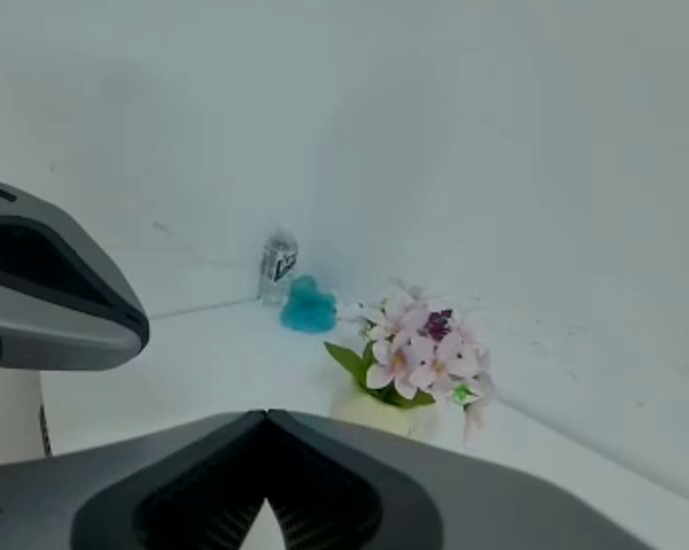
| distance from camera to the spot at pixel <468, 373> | 294 millimeters. |
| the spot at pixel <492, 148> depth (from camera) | 489 millimeters. |
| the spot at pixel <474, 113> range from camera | 491 millimeters. |
